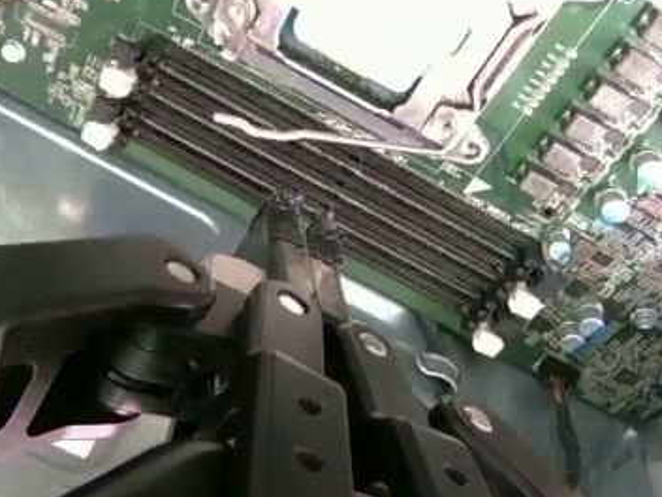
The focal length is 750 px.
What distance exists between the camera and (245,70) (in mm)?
233

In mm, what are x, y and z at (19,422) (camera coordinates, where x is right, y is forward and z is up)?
(-40, 90, -22)

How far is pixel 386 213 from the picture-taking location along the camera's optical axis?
25.1 centimetres

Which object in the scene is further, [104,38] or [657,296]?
[657,296]

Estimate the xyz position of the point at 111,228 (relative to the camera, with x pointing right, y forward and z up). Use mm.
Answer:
(-70, 234, 6)

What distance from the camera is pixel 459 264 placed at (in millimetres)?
259

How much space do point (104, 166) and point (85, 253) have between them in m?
0.16

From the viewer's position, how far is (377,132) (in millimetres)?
239

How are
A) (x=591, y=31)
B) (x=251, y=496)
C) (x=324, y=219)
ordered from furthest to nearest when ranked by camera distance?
(x=591, y=31)
(x=324, y=219)
(x=251, y=496)

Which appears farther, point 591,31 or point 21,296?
point 591,31

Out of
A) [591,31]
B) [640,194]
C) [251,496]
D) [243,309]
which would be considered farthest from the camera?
[640,194]

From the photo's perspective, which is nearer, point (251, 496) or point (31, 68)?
point (251, 496)

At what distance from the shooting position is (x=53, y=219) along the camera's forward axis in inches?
8.79

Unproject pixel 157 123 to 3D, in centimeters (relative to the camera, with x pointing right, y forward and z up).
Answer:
(-5.7, 24.5, 4.1)

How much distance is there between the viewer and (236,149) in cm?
24.6

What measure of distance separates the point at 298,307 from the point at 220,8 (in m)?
0.13

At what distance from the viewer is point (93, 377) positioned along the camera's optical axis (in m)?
0.10

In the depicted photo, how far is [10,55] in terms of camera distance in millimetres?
240

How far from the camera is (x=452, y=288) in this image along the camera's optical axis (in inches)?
10.42

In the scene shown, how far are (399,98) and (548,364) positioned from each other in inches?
4.51

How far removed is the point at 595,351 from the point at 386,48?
0.430 feet

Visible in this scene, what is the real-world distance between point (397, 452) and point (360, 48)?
148mm

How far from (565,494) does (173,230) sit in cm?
16.6
